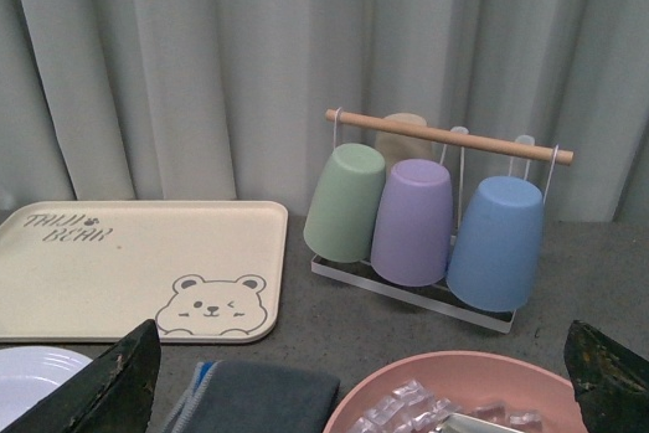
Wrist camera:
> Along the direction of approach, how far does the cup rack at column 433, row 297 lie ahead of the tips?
Approx. 336 mm.
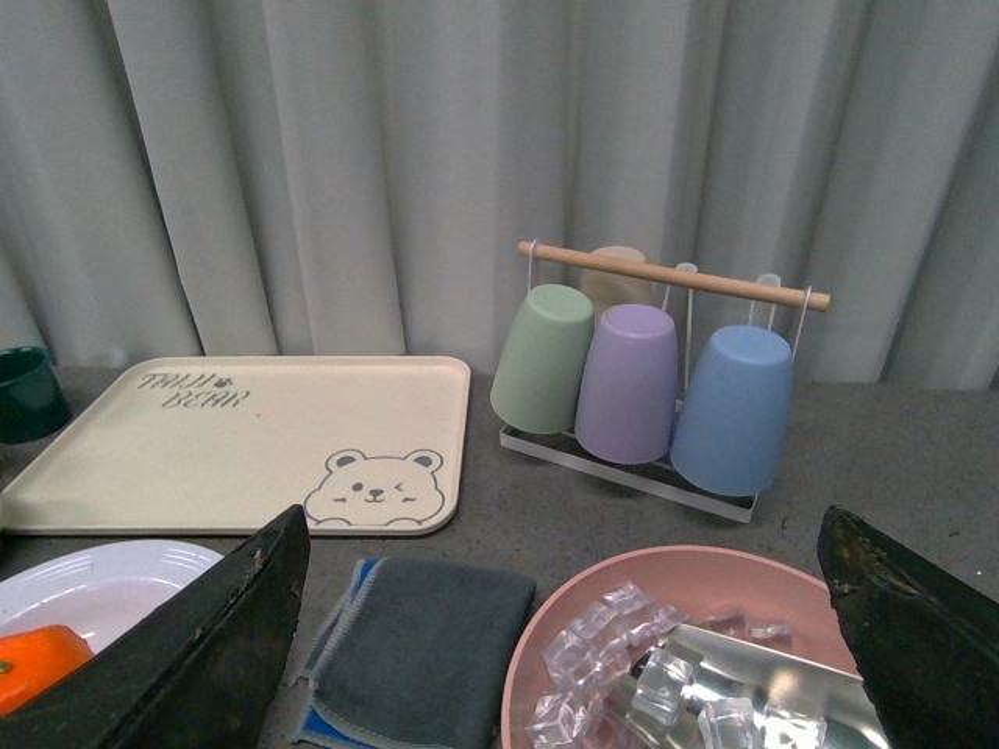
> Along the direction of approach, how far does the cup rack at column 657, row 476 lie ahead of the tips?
Approx. 335 mm.
